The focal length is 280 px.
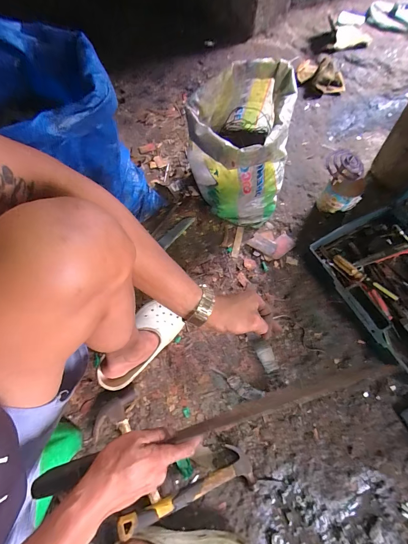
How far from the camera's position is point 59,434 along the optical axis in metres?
0.555

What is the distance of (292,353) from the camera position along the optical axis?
0.719 m

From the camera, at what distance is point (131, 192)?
0.754 meters

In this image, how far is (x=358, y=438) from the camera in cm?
65.1

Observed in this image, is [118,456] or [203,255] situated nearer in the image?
[118,456]

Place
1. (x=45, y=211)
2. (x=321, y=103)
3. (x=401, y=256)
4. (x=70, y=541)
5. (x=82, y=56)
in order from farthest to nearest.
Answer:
(x=321, y=103), (x=401, y=256), (x=82, y=56), (x=70, y=541), (x=45, y=211)

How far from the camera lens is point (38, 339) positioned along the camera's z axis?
0.799 ft

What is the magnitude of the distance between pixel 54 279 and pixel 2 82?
651 mm

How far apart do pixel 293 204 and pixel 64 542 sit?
0.908 m

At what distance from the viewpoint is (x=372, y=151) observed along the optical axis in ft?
3.257

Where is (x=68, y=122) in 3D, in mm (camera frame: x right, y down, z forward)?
(-213, -234, 440)

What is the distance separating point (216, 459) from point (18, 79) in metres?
0.935

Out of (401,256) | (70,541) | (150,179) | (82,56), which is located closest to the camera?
(70,541)

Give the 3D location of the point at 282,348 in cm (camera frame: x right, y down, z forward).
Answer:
(20.4, 19.7, 72.6)

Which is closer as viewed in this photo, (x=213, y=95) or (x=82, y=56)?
(x=82, y=56)

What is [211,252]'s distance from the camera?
2.721 ft

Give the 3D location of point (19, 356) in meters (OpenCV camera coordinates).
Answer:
(-0.169, 0.077, 0.257)

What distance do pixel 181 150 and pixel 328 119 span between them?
57.6cm

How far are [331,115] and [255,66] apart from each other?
517mm

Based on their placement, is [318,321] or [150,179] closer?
[318,321]

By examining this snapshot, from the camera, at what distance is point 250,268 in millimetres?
813

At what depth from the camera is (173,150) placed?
983 millimetres

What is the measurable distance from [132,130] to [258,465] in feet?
3.549
